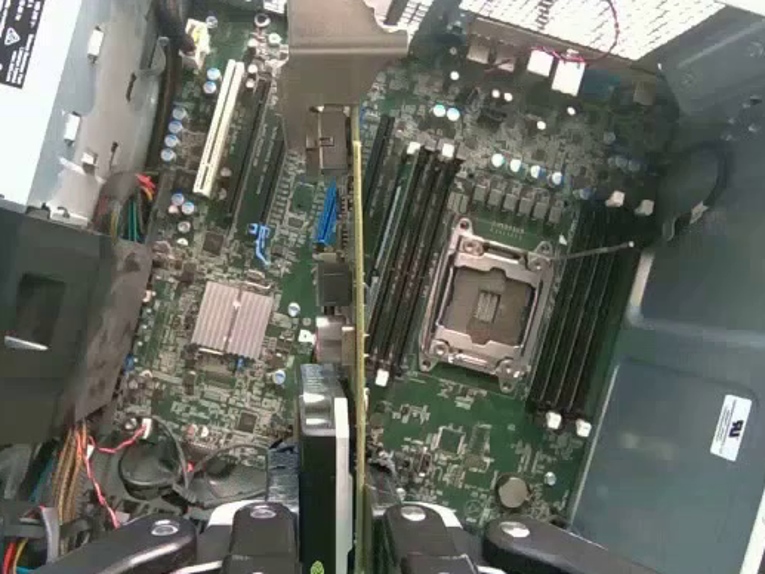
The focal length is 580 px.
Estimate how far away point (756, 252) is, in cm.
29.8
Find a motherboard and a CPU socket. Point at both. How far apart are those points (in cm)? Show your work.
Motherboard: pixel (502, 175), depth ≈ 38.0 cm
CPU socket: pixel (493, 286), depth ≈ 38.6 cm
Gap across the image ≈ 7.3 cm
Depth gap = 38.6 - 38.0 = 0.6 cm
Straight-line distance = √(gap across the image² + depth gap²) = √(7.3² + 0.6²) = 7.3 cm
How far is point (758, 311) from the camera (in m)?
0.293
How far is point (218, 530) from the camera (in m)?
0.107
